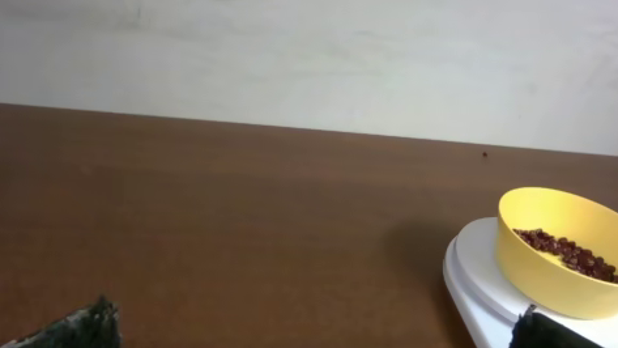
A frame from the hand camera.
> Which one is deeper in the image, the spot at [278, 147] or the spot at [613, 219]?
the spot at [278, 147]
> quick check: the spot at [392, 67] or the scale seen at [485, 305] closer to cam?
the scale seen at [485, 305]
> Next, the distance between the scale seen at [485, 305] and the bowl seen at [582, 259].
about 10.1 centimeters
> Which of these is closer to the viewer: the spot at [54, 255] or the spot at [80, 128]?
the spot at [54, 255]
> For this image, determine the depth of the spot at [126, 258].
about 35.1 centimeters
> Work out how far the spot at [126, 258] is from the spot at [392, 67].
about 42.3 centimeters
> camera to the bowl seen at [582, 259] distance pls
about 34.1 centimeters
